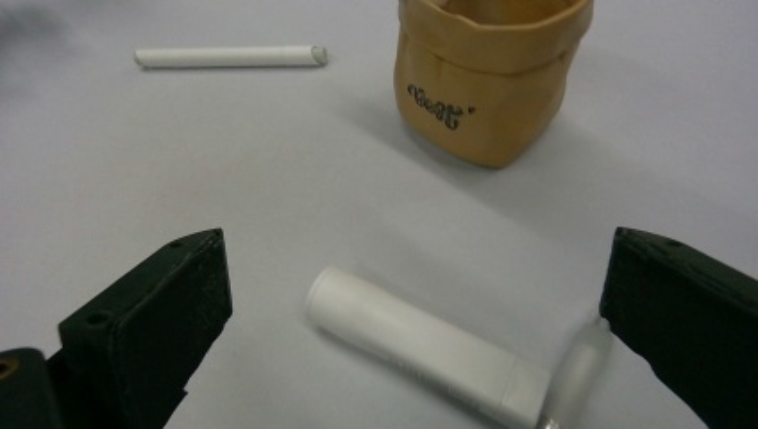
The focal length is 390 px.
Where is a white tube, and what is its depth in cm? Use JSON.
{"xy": [378, 322], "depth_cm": 13.8}
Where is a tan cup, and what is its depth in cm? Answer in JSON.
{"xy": [485, 49], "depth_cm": 14.2}
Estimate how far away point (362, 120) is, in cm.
22.6
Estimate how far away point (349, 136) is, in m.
0.220
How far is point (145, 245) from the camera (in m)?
0.197
